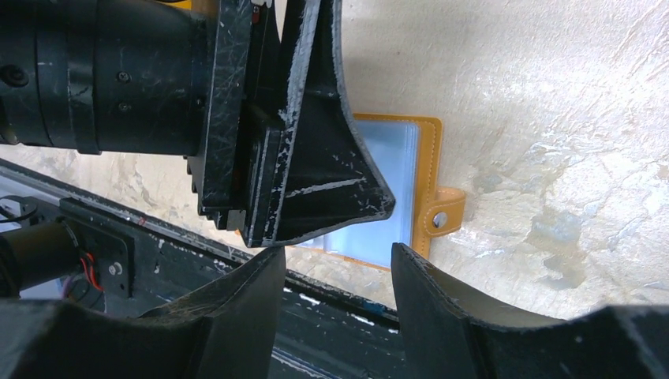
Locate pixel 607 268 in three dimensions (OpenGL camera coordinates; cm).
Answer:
(14.6, -4.0, -18.5)

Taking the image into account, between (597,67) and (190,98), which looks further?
(597,67)

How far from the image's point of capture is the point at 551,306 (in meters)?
0.201

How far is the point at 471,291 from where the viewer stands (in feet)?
0.299

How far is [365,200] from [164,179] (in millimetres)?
233

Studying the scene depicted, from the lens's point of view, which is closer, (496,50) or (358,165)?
(358,165)

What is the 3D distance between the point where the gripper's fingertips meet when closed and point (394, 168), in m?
0.084

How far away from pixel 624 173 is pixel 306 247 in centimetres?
20.2

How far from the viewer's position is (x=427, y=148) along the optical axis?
0.669 ft

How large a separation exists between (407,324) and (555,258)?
0.444 feet

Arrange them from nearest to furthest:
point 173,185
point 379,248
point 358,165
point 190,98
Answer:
point 190,98 → point 358,165 → point 379,248 → point 173,185

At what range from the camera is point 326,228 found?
157mm

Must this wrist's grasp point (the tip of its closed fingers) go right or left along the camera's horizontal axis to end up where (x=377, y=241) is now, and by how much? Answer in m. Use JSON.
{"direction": "right", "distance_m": 0.026}

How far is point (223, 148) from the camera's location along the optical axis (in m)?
0.119

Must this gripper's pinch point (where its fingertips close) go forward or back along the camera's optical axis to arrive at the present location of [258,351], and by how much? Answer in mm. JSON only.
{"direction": "back", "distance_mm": 51}

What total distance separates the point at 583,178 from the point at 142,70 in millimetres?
209

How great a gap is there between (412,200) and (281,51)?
0.412 ft

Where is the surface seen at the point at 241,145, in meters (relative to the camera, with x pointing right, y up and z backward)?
(-0.039, 0.019, -0.134)

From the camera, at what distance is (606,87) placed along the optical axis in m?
0.170

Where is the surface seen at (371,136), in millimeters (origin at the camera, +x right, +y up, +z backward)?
(19, 36, -215)

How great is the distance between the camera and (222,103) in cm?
11.2

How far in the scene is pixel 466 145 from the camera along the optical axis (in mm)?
203

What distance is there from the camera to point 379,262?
0.760 feet

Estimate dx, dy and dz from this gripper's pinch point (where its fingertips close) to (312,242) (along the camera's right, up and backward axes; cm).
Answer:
(-1.9, -0.9, -10.4)

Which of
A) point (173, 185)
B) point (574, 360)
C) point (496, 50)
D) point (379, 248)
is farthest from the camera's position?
point (173, 185)

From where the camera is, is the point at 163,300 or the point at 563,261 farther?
the point at 163,300

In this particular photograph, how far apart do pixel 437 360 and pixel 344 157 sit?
0.096m
